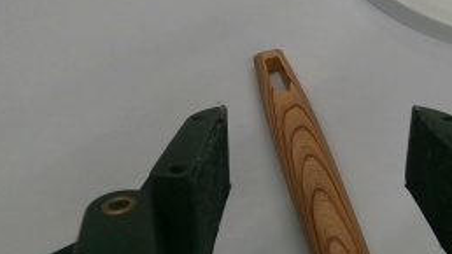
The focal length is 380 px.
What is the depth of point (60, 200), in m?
0.165
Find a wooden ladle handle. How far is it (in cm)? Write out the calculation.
Pixel: (314, 174)
Opposite edges: (288, 186), (336, 169)
Size in pixels = sqrt((336 - 288)^2 + (186 - 169)^2) = 51 px
True size ≈ 2.1 cm
Depth = focal length * true size / size in pixels = 380 * 2.1 / 51 = 15.6 cm
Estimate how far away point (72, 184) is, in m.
0.168
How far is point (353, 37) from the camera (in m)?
0.210
